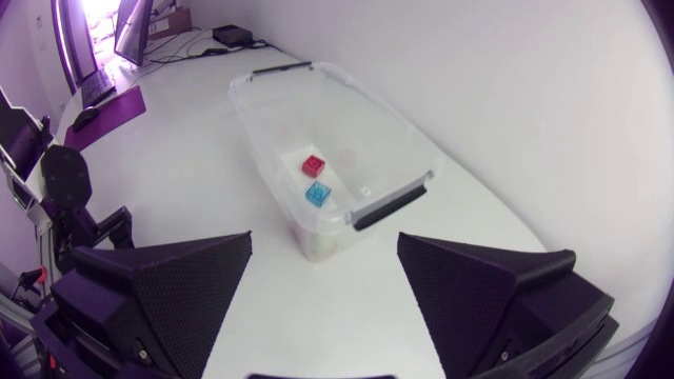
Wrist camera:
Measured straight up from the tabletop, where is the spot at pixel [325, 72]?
About 16.6 cm

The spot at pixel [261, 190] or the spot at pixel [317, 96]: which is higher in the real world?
The spot at pixel [317, 96]

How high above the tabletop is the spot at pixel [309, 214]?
About 17.7 cm

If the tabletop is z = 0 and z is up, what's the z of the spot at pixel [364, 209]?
About 17.2 cm

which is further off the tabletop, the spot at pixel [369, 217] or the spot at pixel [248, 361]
The spot at pixel [369, 217]

